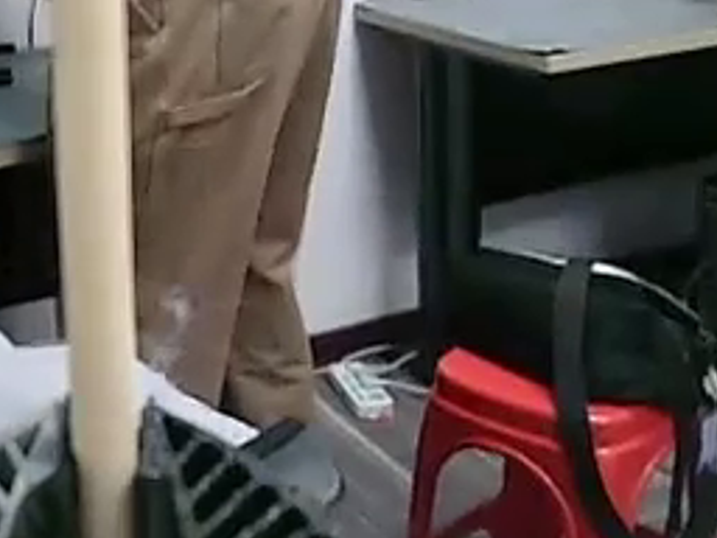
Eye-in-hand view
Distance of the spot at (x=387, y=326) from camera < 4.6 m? Yes.
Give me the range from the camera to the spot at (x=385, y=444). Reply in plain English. The photo places the spot at (x=385, y=444) at a depth of 2.30 m.
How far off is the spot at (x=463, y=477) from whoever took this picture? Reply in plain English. The depth of the spot at (x=463, y=477) is 2.09 m.
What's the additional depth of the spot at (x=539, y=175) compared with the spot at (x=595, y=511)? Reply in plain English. Measured from the camera, the spot at (x=539, y=175) sits behind the spot at (x=595, y=511) by 1.09 m.
